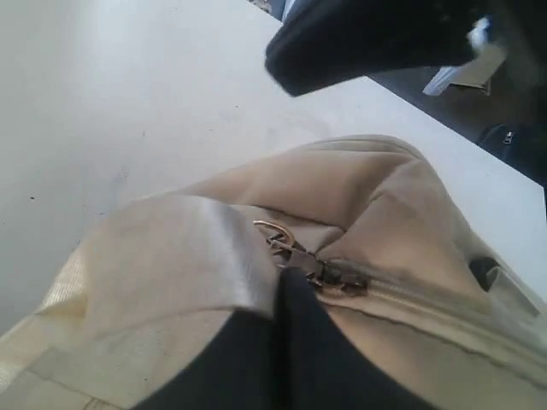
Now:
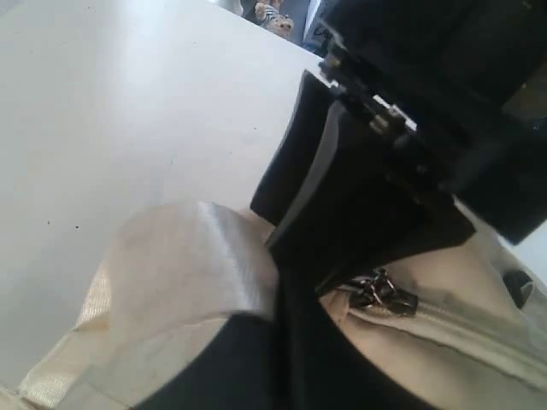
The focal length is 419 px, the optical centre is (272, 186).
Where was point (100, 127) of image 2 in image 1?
[63, 90]
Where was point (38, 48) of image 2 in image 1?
out of view
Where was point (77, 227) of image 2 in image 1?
[31, 199]
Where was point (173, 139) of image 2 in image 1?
[146, 110]
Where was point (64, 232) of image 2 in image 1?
[16, 204]
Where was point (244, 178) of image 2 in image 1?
[222, 157]
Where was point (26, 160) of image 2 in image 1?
out of view
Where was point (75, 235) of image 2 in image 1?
[29, 207]
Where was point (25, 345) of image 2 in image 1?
out of view
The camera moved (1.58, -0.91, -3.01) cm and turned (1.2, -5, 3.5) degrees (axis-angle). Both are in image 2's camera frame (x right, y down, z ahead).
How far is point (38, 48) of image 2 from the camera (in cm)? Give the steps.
In image 1: out of view, so can't triangulate
Depth: about 49.9 cm
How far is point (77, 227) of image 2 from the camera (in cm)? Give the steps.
In image 1: (31, 199)
Lens distortion: small
Corrected for the turn = (31, 199) rotated by (-1.2, 5, -3.5) degrees = (79, 220)
Disparity in y = 220 - 227 = -7 px, too small to triangulate
Depth: about 37.8 cm
